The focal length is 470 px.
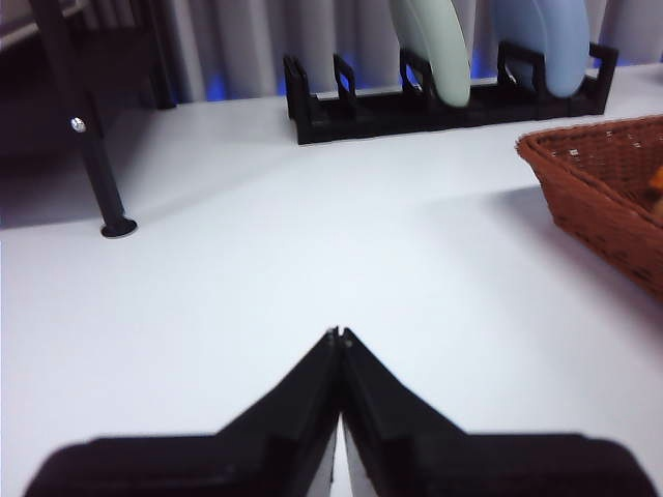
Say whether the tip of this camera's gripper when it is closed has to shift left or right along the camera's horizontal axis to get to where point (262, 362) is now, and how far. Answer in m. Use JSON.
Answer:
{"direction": "left", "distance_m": 0.044}

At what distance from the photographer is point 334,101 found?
2.077 ft

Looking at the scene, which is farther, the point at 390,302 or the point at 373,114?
the point at 373,114

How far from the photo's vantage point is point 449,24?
1.631 feet

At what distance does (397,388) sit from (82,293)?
0.303 metres

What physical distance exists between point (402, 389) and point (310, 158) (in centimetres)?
44.8

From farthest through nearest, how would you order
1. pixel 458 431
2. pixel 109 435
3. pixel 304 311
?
pixel 304 311
pixel 109 435
pixel 458 431

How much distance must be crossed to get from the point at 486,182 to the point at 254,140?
280mm

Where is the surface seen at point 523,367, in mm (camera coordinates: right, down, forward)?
(102, 66, 262)

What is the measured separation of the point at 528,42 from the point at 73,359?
595 mm

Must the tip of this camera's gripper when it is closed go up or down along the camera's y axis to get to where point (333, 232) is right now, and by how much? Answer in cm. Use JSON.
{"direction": "up", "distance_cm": 4.1}

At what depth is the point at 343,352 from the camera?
112 mm

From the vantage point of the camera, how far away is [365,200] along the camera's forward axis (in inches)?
17.06

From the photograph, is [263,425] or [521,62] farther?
[521,62]

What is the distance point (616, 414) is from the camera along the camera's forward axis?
0.235 meters

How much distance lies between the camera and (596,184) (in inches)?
11.65

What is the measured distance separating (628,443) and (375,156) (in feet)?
1.201

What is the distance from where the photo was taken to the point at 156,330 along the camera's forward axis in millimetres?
295

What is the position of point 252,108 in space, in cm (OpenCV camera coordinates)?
(-12.5, -20.3, 67.7)

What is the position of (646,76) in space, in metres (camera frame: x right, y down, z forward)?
(0.490, -0.276, 0.751)

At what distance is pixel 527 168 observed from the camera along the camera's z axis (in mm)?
479

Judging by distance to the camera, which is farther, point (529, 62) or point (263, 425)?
point (529, 62)

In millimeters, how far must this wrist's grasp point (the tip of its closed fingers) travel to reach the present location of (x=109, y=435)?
166

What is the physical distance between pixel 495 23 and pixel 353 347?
2.203 feet

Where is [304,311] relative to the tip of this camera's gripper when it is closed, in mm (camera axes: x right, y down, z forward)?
(-23, 14, 174)

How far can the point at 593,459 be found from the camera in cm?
5.3

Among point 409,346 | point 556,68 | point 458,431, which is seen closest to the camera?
point 458,431
